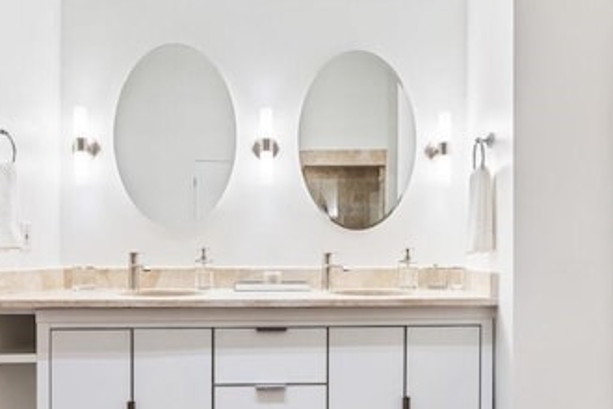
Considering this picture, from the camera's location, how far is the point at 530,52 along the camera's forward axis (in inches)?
83.2

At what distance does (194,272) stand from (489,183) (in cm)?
143

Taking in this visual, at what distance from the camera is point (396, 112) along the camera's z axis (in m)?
2.93

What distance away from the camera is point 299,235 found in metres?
2.85

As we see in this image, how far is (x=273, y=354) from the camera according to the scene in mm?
2197

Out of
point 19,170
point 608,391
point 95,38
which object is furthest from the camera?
point 95,38

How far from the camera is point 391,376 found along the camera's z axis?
2.22 meters

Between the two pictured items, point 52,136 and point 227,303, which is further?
point 52,136

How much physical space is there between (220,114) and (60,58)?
832 mm

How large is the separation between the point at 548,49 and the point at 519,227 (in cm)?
64

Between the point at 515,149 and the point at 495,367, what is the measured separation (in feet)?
2.85

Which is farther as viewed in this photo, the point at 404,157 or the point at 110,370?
the point at 404,157

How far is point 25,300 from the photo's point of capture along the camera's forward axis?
2064mm

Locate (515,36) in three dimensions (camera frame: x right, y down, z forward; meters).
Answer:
(0.75, -0.60, 2.13)

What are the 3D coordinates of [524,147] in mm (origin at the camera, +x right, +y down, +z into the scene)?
(784, -195, 2086)

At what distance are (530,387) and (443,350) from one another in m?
0.36

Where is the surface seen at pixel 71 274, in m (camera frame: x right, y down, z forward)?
(-1.16, 0.35, 2.68)

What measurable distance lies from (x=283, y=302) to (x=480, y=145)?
110cm

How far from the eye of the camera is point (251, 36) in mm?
2920

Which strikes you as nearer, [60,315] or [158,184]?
[60,315]

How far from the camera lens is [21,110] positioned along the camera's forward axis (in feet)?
8.10

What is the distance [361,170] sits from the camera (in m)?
2.89

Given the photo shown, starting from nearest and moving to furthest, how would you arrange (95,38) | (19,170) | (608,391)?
(608,391) → (19,170) → (95,38)
